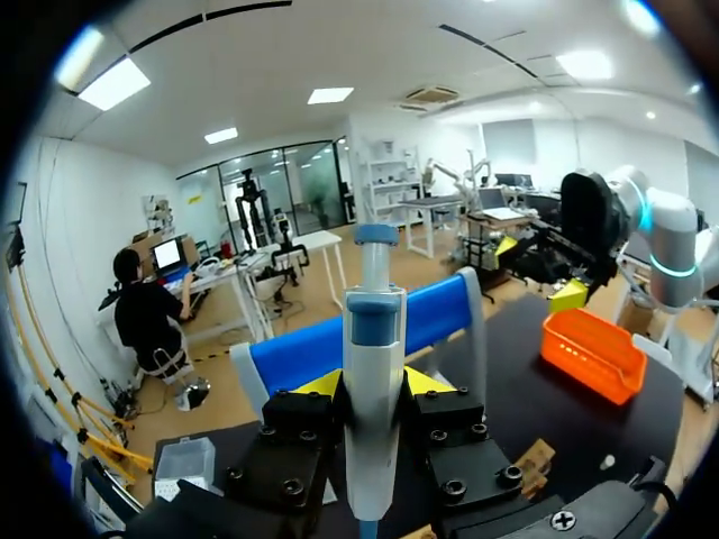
What's nearer the camera in this picture, point x=229, y=106 or point x=317, y=183? Answer in a sentence. Answer: The closer one is point x=229, y=106.
For point x=430, y=184 and point x=404, y=121, whose distance to the camera is larger? Answer in a sentence. Answer: It's point x=404, y=121.
Tell me how far into the scene point x=367, y=210 sits, measured from the camera. Answer in m. Tell me briefly. Answer: 4.72m from the camera.
what is distance of point x=403, y=239 to the camera
Answer in m. Tell me briefly. Answer: About 4.19m.
dist point x=430, y=184 to point x=404, y=121? Answer in m. Tell me briefly. Answer: Best guess: 2.75m.
What's the distance to point x=325, y=121 from the camera position? Answer in m. Tell me briefly. Answer: Roughly 4.21m from the viewpoint.
